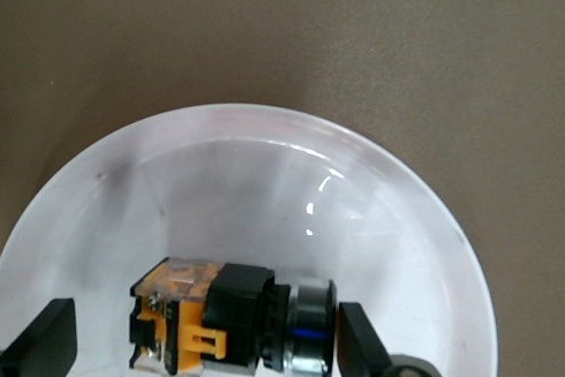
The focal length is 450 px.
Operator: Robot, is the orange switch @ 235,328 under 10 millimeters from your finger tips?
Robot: no
